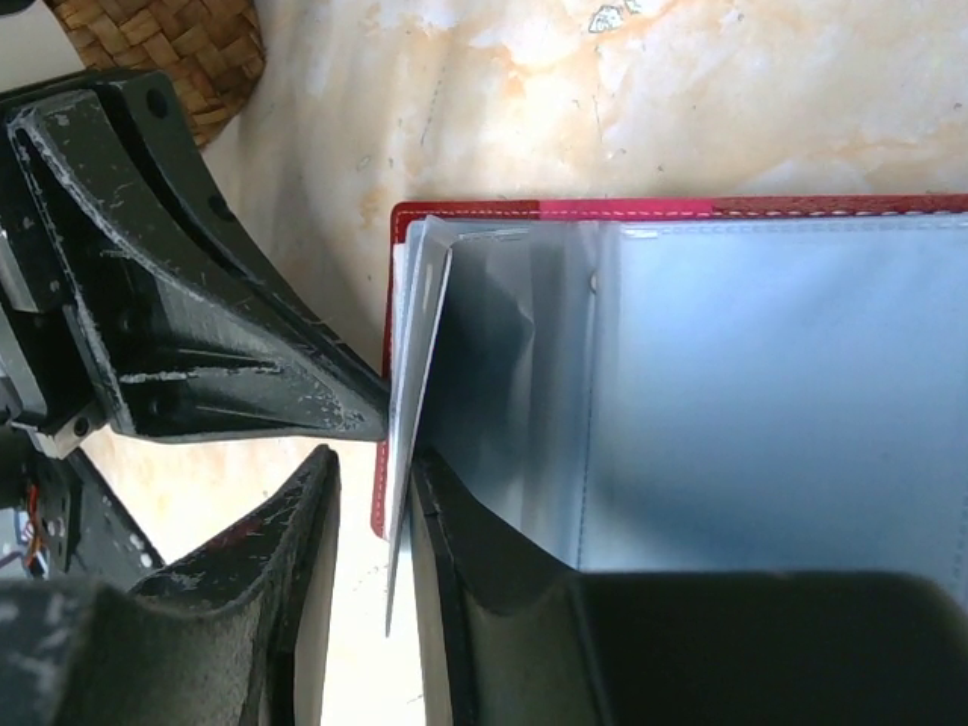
forward fingertip travel left to the wicker basket at <191, 38>: 15.5 centimetres
sideways move to the red card holder at <734, 207>: Right 6.9 centimetres
the wicker basket at <191, 38> lateral displacement from the fingertips: Left 6.7 centimetres
the red card holder at <734, 207> range from camera: 12.4 centimetres
